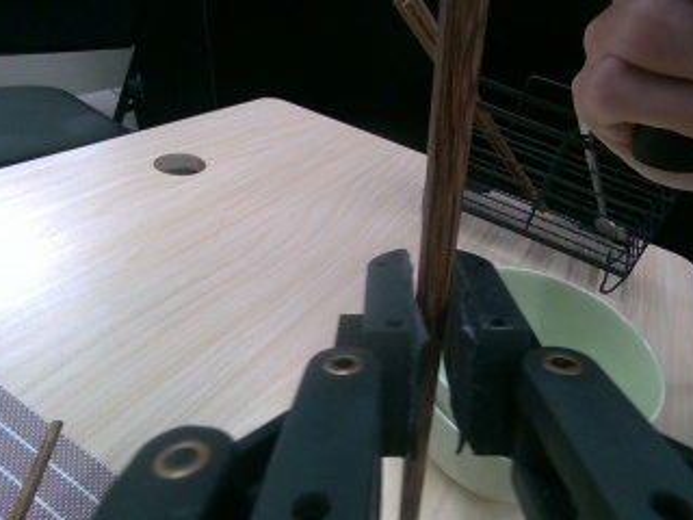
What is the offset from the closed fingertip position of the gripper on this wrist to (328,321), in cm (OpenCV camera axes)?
(-3.1, 3.7, 22.6)

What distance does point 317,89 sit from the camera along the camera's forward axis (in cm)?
132.4

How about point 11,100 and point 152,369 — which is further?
point 11,100

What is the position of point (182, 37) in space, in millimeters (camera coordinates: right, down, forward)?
(-500, -685, 1481)

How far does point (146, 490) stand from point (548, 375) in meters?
0.054

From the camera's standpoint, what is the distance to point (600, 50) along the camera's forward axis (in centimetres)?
13.0

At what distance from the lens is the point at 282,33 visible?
1.311 metres

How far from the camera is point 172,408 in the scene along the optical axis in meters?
0.266

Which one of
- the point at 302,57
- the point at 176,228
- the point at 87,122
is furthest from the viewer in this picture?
the point at 302,57

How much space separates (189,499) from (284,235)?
370 mm

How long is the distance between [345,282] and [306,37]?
3.573 feet

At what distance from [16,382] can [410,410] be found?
268mm

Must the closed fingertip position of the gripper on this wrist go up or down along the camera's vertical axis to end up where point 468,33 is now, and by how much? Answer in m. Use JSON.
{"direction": "up", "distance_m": 0.040}

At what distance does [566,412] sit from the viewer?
0.193 ft

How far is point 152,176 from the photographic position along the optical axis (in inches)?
18.16

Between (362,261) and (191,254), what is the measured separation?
0.452 ft

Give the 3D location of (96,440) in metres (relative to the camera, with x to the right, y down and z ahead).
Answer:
(-0.125, 0.091, 0.245)

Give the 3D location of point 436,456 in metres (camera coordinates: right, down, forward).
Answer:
(0.046, 0.100, 0.236)

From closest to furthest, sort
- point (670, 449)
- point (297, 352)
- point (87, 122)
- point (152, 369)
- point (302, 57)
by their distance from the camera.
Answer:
point (670, 449) < point (152, 369) < point (297, 352) < point (87, 122) < point (302, 57)

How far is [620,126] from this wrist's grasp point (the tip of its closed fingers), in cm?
8.4

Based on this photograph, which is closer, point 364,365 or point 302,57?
point 364,365

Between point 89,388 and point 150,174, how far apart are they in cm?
25.2

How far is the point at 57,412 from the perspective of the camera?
25.5cm

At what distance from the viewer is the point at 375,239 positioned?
43.5cm

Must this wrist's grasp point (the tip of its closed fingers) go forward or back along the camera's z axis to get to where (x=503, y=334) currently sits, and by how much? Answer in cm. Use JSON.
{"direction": "back", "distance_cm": 3.8}

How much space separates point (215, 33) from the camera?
146.5 centimetres
